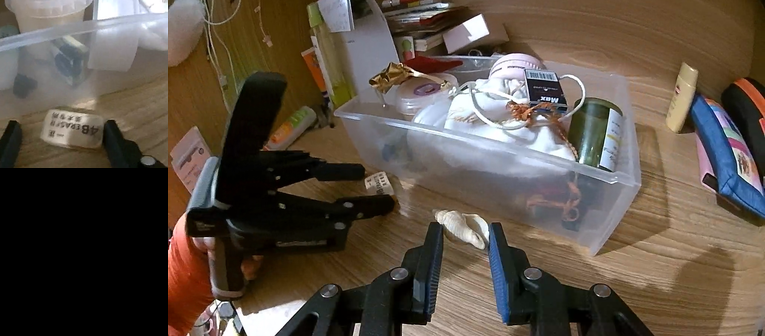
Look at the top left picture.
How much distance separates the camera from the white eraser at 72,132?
The camera is separated from the white eraser at 72,132 by 11.7 cm.

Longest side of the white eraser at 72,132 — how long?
The estimate for the length of the white eraser at 72,132 is 4.0 cm.

